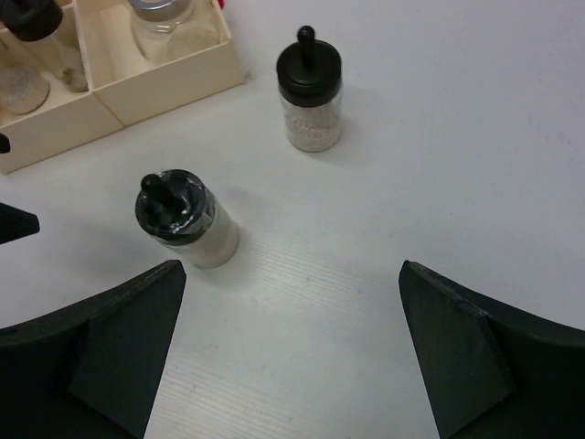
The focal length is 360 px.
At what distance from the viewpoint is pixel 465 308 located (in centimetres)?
9.1

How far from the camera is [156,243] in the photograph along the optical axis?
39.9cm

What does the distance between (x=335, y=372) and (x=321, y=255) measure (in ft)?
0.371

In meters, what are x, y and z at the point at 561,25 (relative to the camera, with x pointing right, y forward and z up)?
(0.341, 0.446, 0.241)

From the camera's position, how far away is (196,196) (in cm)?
28.9

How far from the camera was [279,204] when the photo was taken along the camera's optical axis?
0.400 metres

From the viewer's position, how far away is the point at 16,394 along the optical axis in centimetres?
6.2

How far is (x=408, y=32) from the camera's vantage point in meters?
0.465

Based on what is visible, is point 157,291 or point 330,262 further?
point 330,262

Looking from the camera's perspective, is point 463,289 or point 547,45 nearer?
point 463,289

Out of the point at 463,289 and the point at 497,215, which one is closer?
the point at 463,289

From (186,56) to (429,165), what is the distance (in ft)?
0.964

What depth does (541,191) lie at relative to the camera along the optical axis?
37.5 centimetres

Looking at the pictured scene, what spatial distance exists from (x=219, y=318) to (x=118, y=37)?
0.425 m

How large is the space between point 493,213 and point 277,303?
0.793 ft

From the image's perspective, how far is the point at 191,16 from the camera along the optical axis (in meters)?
0.398

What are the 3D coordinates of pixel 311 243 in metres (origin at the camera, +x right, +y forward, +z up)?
(0.023, 0.381, -0.027)
